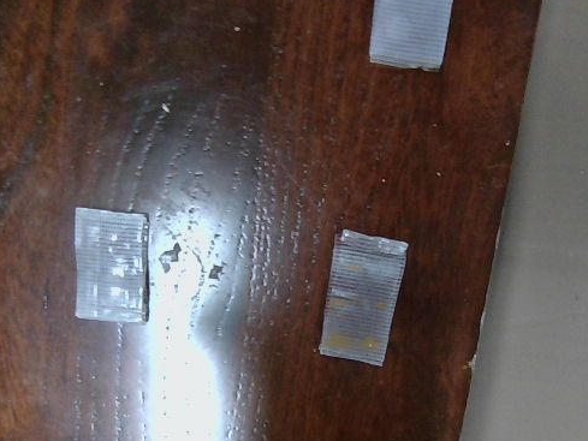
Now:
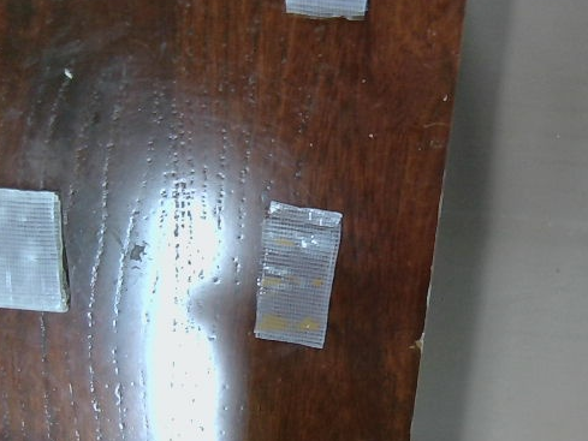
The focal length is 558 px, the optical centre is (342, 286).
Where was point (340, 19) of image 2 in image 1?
[417, 70]
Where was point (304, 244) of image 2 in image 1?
[372, 270]
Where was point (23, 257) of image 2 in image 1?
[110, 273]
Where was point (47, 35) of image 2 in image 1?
[147, 71]
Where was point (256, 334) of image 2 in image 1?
[321, 351]
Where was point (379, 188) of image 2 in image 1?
[442, 222]
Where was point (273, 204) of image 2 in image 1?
[345, 233]
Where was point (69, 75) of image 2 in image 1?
[166, 108]
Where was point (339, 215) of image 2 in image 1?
[405, 244]
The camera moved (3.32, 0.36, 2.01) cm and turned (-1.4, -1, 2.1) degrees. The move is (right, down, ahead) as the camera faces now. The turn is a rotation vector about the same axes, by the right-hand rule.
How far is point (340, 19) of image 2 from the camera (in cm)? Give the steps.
Same point in image 1: (417, 70)
Lens distortion: small
With the camera's turn undone = (417, 70) rotated by (1.4, 1, -2.1) degrees = (419, 51)
Parallax in x = 419 - 340 = 79 px
Pixels from centre = 419 - 342 = 77 px
Depth = (focal length · move right - pixels from centre · move ahead) / parallax = (558 · 3.32 - 77 · 2.01) / 79 = (1852.56 - 154.77) / 79 = 1697.79 / 79 = 21.5 cm
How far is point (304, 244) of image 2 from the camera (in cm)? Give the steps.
Same point in image 1: (372, 270)
Lens distortion: small
With the camera's turn undone = (372, 270) rotated by (1.4, 1, -2.1) degrees = (381, 255)
Parallax in x = 381 - 304 = 77 px
Pixels from centre = 381 - 342 = 39 px
Depth = (focal length · move right - pixels from centre · move ahead) / parallax = (558 · 3.32 - 39 · 2.01) / 77 = (1852.56 - 78.39) / 77 = 1774.17 / 77 = 23.0 cm
